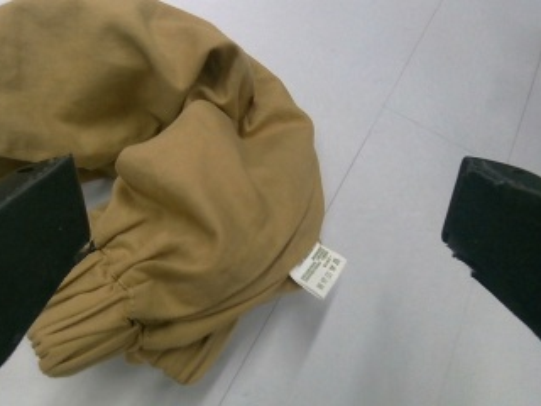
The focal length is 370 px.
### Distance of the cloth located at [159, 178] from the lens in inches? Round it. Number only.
6

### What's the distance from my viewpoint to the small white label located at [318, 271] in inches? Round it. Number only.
6

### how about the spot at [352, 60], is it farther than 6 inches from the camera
Yep.

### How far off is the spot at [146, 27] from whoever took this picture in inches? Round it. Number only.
7

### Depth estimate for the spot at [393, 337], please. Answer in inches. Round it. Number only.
8

